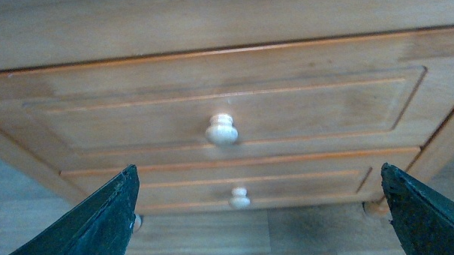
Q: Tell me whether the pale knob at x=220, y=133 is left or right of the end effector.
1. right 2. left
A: 2
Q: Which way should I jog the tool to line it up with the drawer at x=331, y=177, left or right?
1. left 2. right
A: 2
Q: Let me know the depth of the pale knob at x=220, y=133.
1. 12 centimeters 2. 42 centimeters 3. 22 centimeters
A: 3
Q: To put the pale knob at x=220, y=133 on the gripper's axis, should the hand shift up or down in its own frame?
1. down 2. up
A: 1
